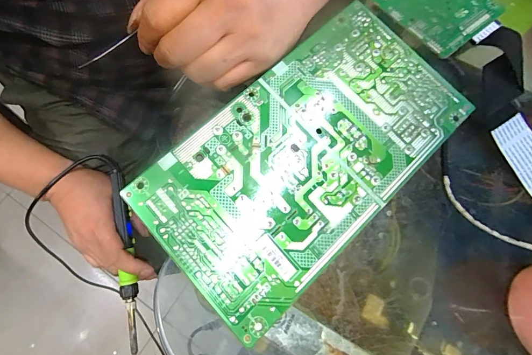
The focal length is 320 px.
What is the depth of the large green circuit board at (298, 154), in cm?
20.2
